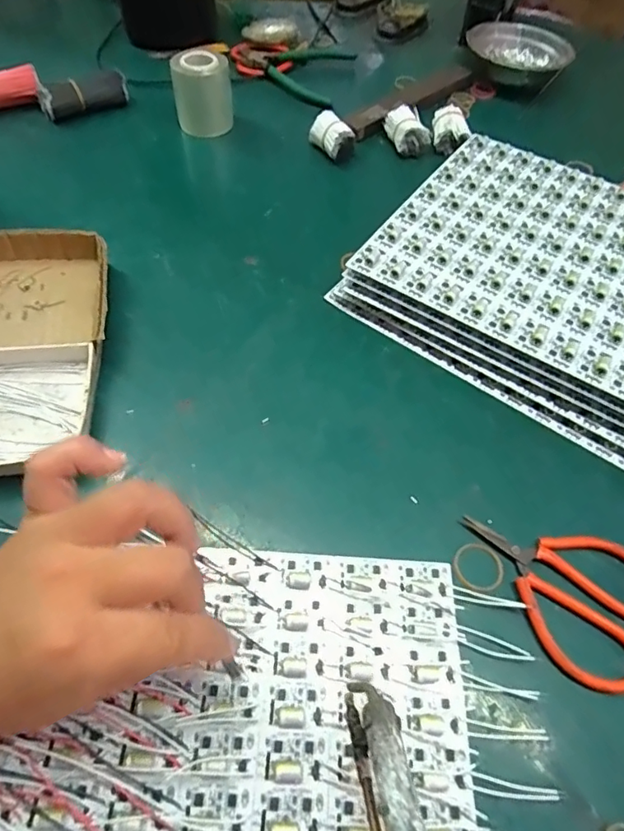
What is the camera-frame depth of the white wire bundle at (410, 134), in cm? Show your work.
Edge pixels: (393, 109), (420, 155)
True size across the line of sight ≈ 5.7 cm
Size in pixels = √((420 − 393)² + (155 − 109)²) = 53 px
Focal length ≈ 510 px
Distance = focal length × true size ÷ size in pixels = 510 × 5.7 ÷ 53 = 54.8 cm
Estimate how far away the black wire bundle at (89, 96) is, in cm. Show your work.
Edge pixels: (40, 106), (126, 85)
True size across the line of sight ≈ 9.9 cm
Size in pixels = √((126 − 40)² + (106 − 85)²) = 89 px
Distance = focal length × true size ÷ size in pixels = 510 × 9.9 ÷ 89 = 56.7 cm
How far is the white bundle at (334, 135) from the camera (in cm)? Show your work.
Edge pixels: (315, 117), (351, 150)
True size across the line of sight ≈ 5.1 cm
Size in pixels = √((351 − 315)² + (150 − 117)²) = 49 px
Distance = focal length × true size ÷ size in pixels = 510 × 5.1 ÷ 49 = 53.1 cm
